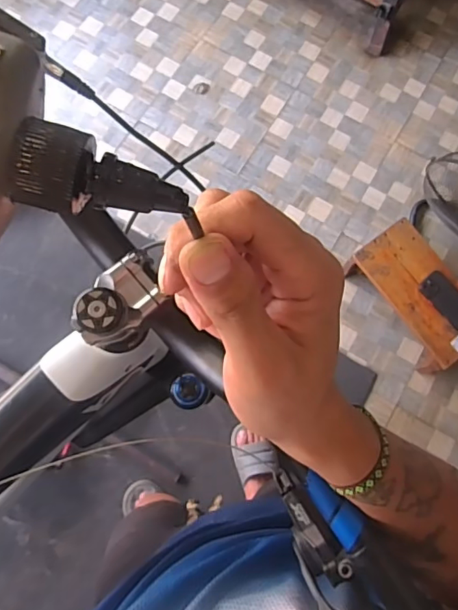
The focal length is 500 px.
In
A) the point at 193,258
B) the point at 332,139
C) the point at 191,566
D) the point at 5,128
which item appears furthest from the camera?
the point at 332,139

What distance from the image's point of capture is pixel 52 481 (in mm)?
1492

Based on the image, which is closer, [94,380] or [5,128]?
[5,128]

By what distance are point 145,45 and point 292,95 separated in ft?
1.903

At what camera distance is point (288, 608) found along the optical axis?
312 millimetres

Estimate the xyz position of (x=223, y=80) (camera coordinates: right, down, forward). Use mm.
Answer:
(-14, -819, 1762)

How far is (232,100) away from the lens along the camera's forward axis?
1.753 meters

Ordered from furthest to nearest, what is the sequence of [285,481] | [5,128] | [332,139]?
[332,139] → [285,481] → [5,128]

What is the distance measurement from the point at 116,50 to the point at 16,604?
177.2cm

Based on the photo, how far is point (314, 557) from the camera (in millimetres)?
324

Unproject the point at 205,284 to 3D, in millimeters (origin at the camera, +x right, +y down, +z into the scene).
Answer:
(-8, -8, 179)

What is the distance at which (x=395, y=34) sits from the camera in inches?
68.67

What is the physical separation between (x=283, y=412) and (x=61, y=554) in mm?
1486

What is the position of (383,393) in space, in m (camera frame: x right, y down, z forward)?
(0.483, 0.268, 1.526)

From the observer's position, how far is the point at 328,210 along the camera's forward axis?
1647 millimetres

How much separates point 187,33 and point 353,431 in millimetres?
1910

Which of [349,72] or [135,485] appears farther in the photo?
[349,72]

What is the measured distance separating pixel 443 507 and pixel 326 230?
1.371 m

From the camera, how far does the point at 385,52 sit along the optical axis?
1735 mm

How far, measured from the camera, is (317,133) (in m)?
1.703

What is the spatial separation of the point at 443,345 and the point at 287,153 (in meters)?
0.833

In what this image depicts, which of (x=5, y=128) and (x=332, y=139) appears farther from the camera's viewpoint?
(x=332, y=139)

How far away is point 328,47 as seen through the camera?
1.798 metres
